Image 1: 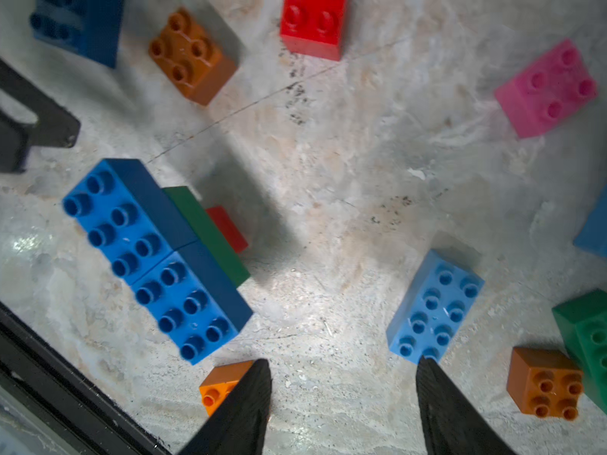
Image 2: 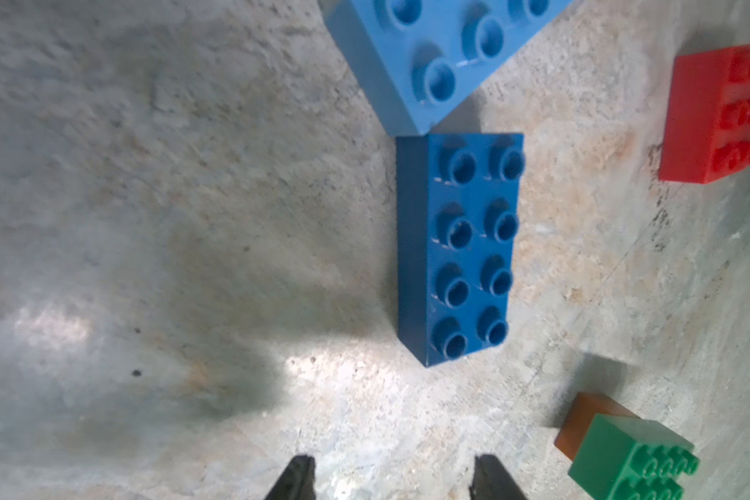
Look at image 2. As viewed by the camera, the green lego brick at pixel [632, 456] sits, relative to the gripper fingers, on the right.
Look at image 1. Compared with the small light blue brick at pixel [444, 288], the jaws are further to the left in the image.
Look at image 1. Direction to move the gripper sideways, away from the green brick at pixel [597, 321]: left.
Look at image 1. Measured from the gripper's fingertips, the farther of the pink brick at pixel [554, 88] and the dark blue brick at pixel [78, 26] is the dark blue brick.
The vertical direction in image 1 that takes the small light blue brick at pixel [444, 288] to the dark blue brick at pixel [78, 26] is up.
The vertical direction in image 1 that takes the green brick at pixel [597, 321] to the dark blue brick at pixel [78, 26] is up.
